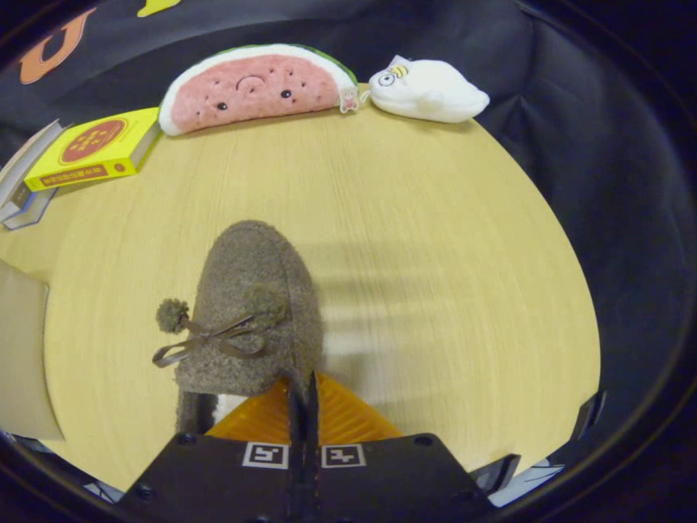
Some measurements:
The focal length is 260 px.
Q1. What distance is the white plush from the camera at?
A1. About 28.4 centimeters

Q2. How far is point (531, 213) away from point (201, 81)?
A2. About 50.5 centimeters

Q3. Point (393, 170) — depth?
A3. About 29.6 centimeters

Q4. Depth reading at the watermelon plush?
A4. About 26.2 centimeters

